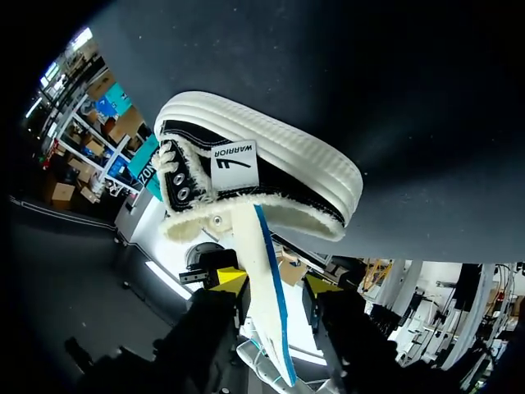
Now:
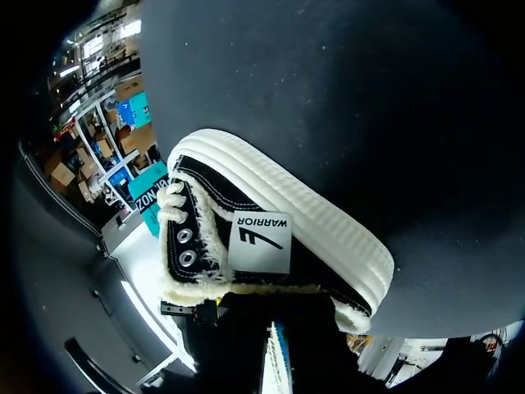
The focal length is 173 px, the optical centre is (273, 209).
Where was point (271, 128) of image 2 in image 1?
[226, 79]
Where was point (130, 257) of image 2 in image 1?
[149, 236]
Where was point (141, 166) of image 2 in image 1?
[135, 147]
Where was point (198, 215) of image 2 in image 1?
[186, 160]
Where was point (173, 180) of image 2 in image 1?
[162, 143]
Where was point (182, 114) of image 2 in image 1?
[158, 89]
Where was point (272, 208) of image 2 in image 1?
[239, 138]
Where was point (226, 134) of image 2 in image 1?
[195, 92]
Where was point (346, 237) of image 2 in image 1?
[305, 150]
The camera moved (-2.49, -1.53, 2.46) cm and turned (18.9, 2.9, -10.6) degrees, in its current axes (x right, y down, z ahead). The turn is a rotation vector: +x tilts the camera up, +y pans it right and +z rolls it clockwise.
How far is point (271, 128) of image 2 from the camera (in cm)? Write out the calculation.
Same point in image 1: (226, 79)
Lens distortion: too large to triangulate
Depth by eye ~ 10.3 cm
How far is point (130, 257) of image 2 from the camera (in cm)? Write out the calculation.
Same point in image 1: (149, 236)
Lens distortion: too large to triangulate
Depth by eye ~ 247.4 cm
